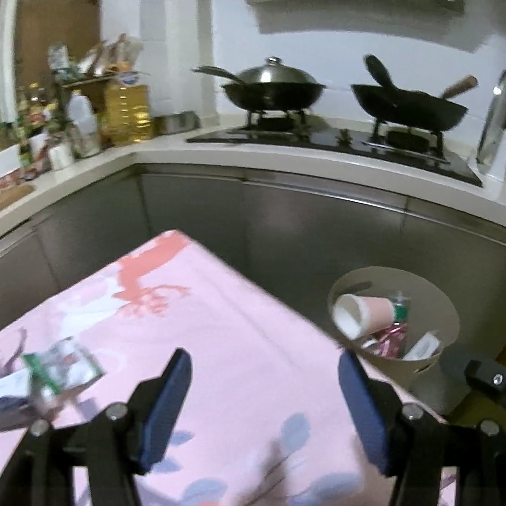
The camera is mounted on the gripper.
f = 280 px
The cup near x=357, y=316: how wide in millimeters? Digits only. 59
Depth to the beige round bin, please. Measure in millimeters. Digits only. 429
